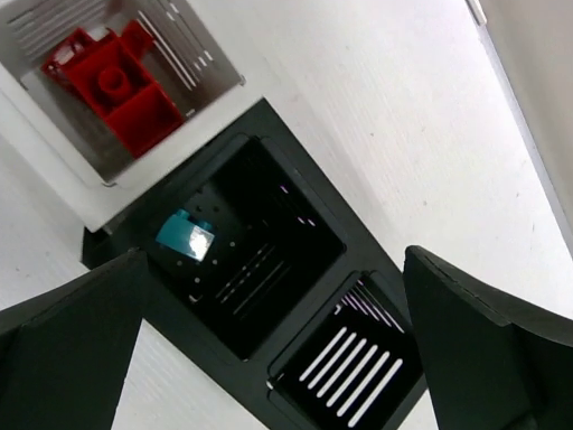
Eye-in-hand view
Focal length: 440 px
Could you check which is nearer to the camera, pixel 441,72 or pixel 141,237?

Pixel 141,237.

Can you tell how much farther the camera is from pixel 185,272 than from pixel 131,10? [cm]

My estimate is 5.8 centimetres.

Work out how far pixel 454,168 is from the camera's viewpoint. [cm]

The camera is 42.6 centimetres from pixel 454,168.

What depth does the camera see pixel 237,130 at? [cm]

Its depth is about 20.0 centimetres.

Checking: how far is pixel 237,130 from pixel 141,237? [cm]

Close to 6.3 centimetres.

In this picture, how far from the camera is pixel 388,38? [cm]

Roughly 38.2 centimetres.

